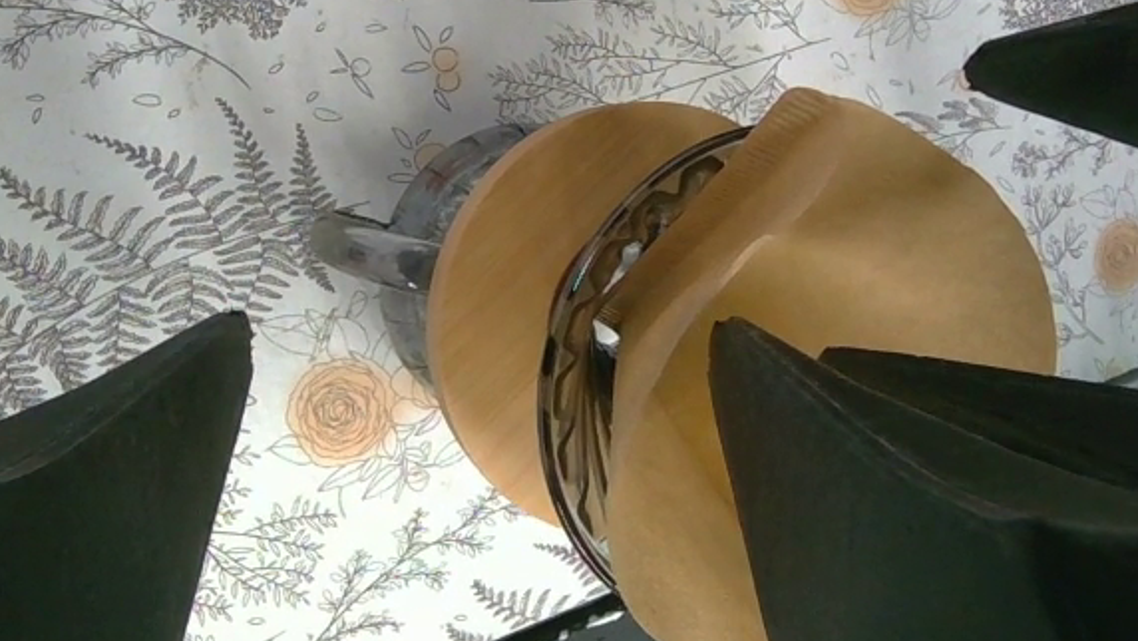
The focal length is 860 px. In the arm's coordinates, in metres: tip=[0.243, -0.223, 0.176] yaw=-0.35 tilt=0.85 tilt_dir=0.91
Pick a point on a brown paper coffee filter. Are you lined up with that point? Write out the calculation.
Brown paper coffee filter: pixel (856, 243)
Spot straight below the gripper: (373, 265)
Gap right in the image ≈ 0.069 m
Gap up in the image ≈ 0.013 m
Image right, in the arm's axes = (cos(yaw), sin(yaw)) = (cos(-0.35), sin(-0.35)) = (0.939, -0.343)
Image up, in the arm's axes = (-sin(yaw), cos(yaw)) = (0.343, 0.939)
Move = gap right · image right + gap up · image up = 0.069 · (0.939, -0.343) + 0.013 · (0.343, 0.939) = (0.069, -0.011) m
Goal = tip + move = (0.243, -0.223) + (0.069, -0.011) = (0.312, -0.234) m
Distance to move = √(0.069² + (-0.011)²) = 0.070 m
Lined up (within 0.02 m)? 0.070 ≥ 0.02, so no
